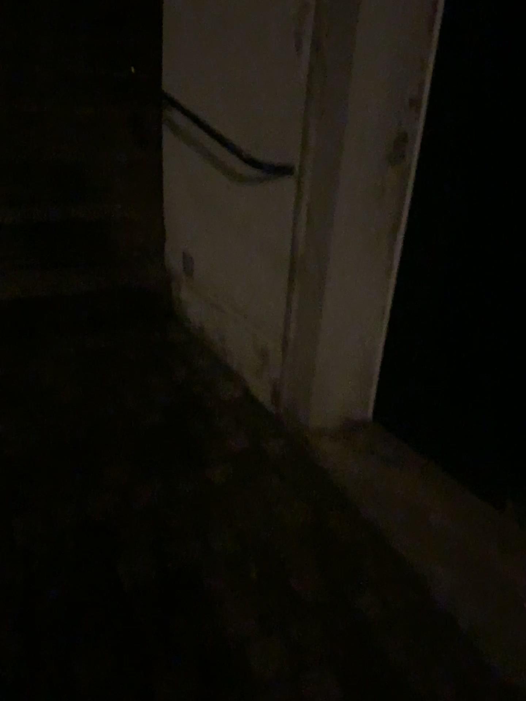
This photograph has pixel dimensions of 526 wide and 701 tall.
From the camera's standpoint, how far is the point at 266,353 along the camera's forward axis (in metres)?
1.87

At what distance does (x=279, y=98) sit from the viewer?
62.8 inches

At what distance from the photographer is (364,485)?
1577 mm

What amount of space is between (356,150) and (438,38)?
31 centimetres

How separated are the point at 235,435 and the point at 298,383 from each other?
0.28 meters

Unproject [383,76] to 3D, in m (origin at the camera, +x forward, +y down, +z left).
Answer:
(1.35, -0.61, -0.28)

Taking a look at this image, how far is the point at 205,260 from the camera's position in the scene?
214 cm

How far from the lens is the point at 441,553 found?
4.47ft

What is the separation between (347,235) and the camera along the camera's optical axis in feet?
4.86

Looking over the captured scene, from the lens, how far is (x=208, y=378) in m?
2.09

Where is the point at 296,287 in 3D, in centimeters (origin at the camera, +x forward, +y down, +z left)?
(167, -16, -10)

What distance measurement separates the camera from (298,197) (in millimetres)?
1577

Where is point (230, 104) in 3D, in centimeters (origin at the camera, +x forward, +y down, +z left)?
(183, -74, 10)

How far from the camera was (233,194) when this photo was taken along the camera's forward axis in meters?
1.90
